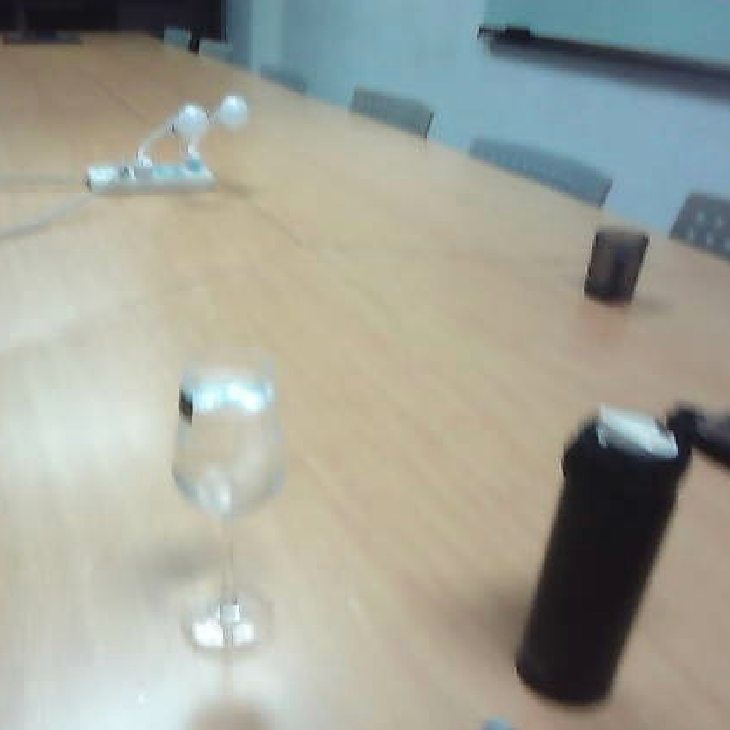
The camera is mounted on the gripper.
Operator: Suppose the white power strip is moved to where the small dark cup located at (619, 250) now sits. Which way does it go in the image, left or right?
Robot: Right
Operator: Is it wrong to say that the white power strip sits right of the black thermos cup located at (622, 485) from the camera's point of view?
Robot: Yes
